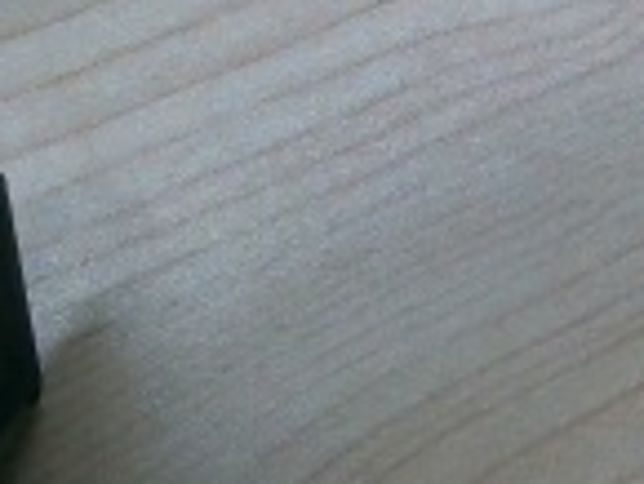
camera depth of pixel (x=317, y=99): 4 inches.
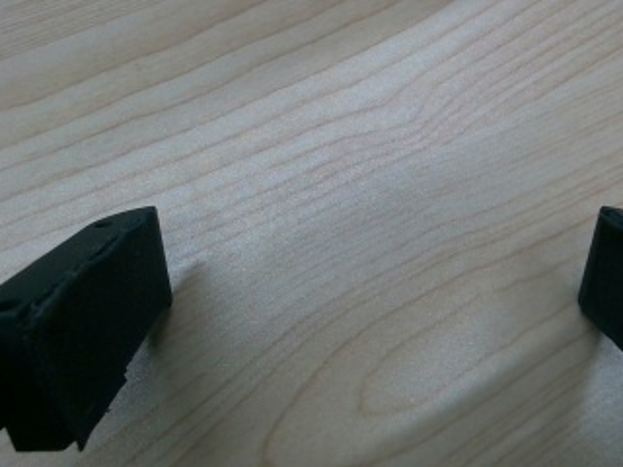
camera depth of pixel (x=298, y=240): 4 inches.
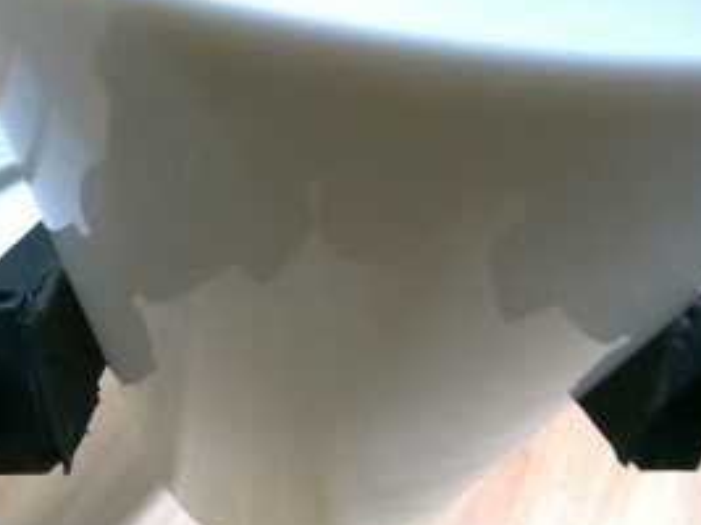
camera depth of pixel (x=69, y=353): 3 inches.
